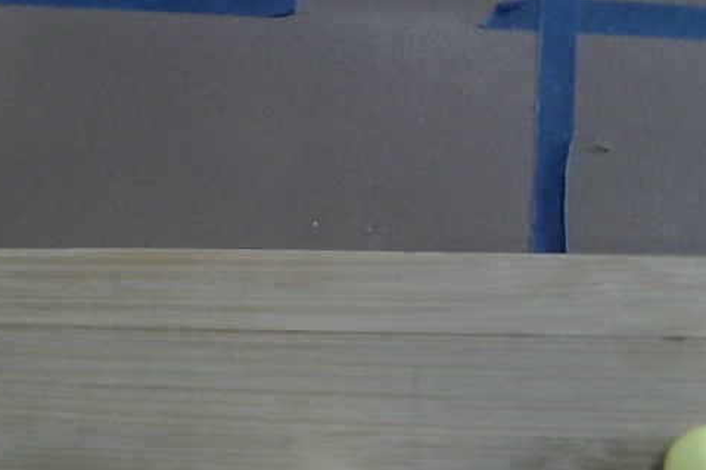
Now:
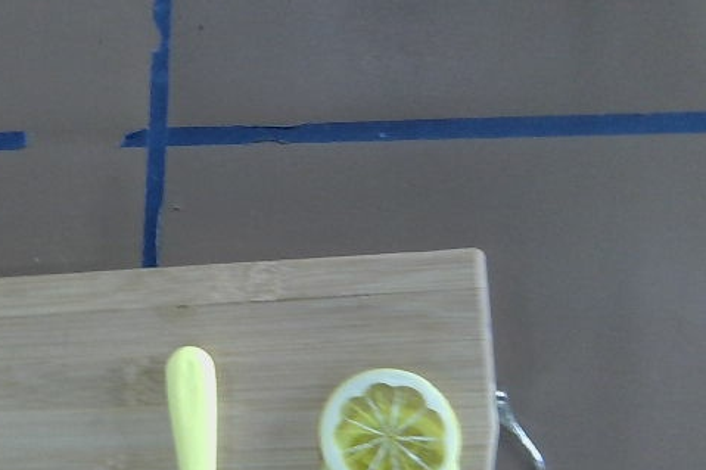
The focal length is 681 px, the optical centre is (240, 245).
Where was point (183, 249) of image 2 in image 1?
[616, 227]
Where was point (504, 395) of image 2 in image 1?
out of view
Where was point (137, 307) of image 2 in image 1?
[571, 330]
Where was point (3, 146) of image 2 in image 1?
[254, 10]
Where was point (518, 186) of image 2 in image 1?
out of view
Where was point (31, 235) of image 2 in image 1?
[306, 176]
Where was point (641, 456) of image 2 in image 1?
out of view
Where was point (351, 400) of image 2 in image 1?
out of view
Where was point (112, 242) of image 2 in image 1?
[473, 201]
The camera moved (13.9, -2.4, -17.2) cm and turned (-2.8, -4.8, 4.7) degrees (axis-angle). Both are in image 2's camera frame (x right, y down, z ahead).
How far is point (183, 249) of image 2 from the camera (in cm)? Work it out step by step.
Match in image 1: (616, 227)
Lens distortion: small
Corrected for the turn = (616, 227) rotated by (2.8, 4.8, -4.7) degrees = (691, 157)
Shift in x = 691 - 183 = 508 px
Pixels from centre = 691 - 240 = 451 px
Depth = (focal length · move right - pixels from centre · move ahead) / shift = (681 · 13.9 - 451 · (-17.2)) / 508 = (9465.9 - (-7757.2)) / 508 = 17223.1 / 508 = 33.9 cm
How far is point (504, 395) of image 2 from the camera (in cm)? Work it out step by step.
Match in image 1: out of view, so can't triangulate
Estimated depth ≈ 30.7 cm
